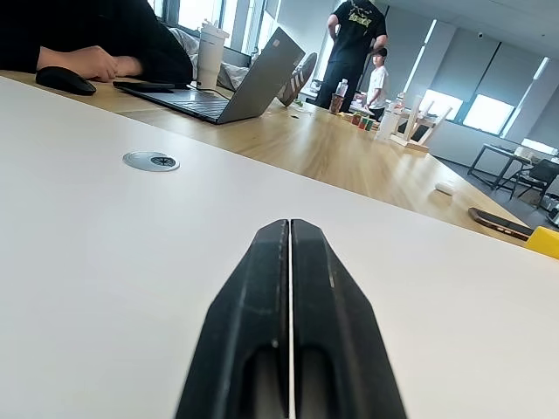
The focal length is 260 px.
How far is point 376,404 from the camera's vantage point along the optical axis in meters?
0.046

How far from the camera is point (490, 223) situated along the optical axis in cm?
46.7

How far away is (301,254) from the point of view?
0.071 m

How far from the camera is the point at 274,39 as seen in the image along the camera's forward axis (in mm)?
533

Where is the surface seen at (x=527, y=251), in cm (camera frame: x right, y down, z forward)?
(34.5, 4.5, 37.3)

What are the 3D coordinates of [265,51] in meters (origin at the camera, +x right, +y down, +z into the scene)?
(-0.035, -0.341, 0.538)

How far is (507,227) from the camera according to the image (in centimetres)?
46.3

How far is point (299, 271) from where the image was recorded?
67mm

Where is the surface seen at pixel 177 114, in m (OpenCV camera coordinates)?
(-0.214, -0.214, 0.538)

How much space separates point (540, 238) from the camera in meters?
0.397

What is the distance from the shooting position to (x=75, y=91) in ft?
1.610

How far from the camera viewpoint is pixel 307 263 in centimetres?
6.9

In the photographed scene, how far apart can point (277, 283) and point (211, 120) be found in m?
0.556
